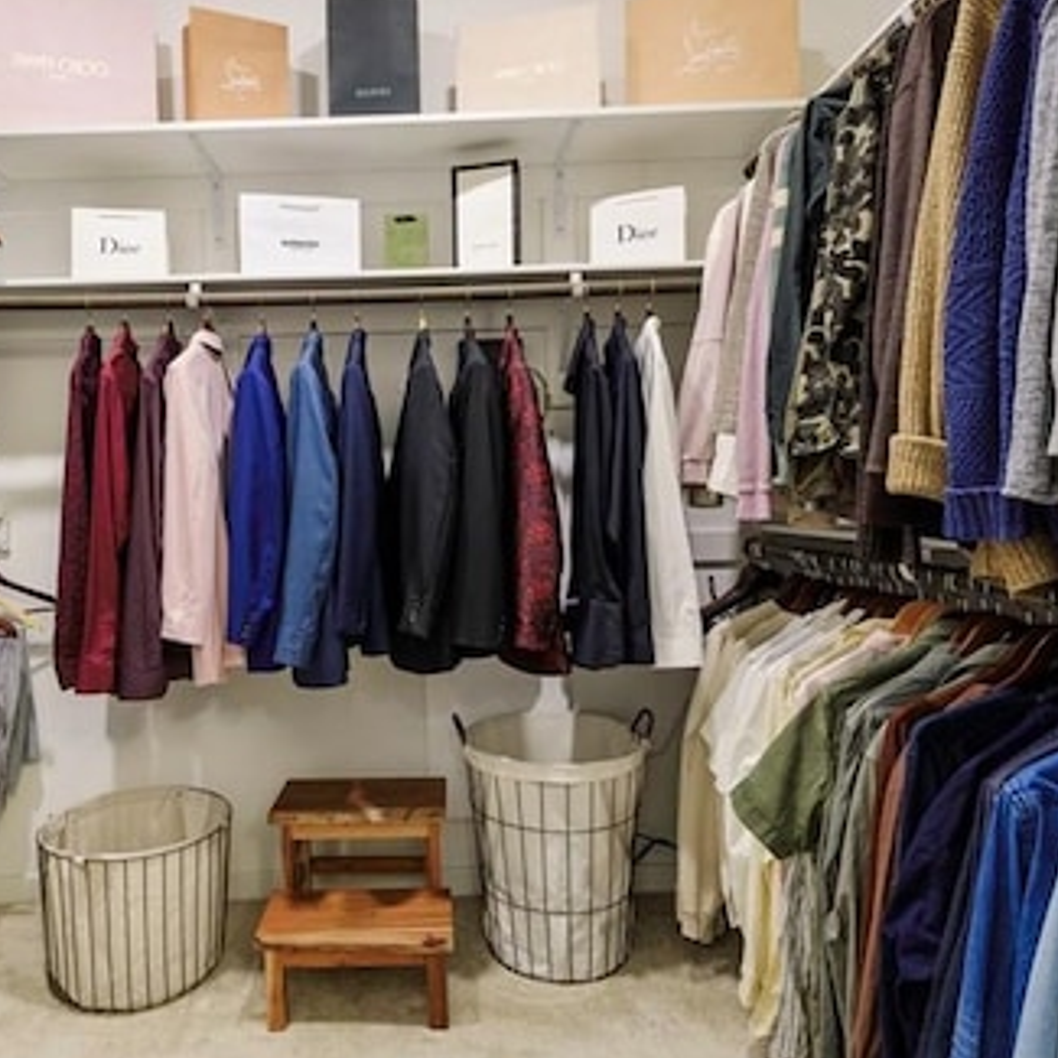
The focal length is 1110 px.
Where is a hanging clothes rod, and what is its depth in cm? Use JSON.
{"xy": [330, 291], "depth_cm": 233.8}
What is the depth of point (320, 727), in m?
2.580
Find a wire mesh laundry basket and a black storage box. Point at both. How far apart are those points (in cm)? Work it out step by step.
Wire mesh laundry basket: pixel (558, 838), depth ≈ 215.0 cm
Black storage box: pixel (372, 47), depth ≈ 228.2 cm
Offset in the image plane ≈ 163.3 cm
Depth offset = 228.2 - 215.0 = 13.2 cm
Distance = sqrt(offset in the image plane^2 + depth offset^2) = sqrt(163.3^2 + 13.2^2) = 163.8 cm
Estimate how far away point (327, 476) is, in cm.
212.4
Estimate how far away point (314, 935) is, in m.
2.065
